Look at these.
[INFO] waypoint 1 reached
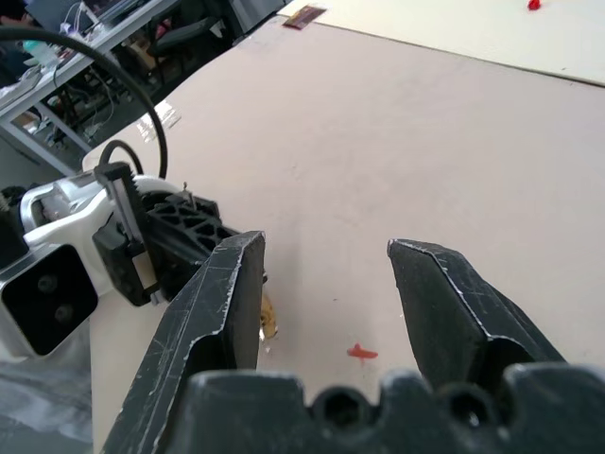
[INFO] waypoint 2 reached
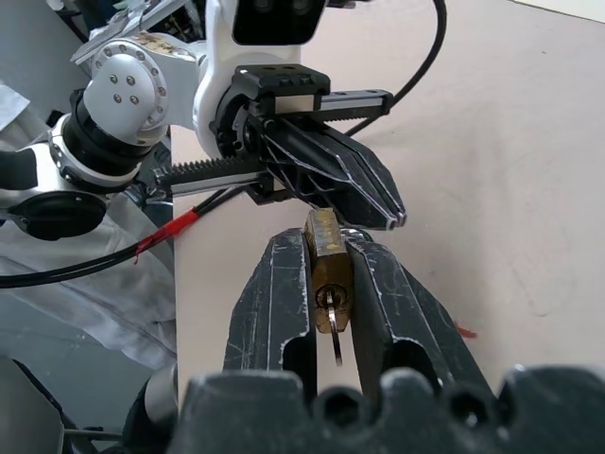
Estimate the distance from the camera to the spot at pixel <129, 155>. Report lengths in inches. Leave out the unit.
10.7
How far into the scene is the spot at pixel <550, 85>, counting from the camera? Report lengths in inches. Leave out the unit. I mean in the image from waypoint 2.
10.3
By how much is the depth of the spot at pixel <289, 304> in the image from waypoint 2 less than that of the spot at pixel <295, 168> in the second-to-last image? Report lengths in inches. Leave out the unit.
10.0
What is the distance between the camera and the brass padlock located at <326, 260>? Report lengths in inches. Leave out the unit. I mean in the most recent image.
3.3
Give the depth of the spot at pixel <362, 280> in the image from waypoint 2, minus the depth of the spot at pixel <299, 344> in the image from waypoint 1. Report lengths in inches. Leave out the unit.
-5.3
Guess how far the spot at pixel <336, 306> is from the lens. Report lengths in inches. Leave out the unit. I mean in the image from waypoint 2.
3.4
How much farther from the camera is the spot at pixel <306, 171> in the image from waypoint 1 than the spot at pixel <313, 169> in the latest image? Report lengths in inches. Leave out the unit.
7.0
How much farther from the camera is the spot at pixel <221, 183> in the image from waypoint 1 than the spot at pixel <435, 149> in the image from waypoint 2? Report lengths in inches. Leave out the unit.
3.6
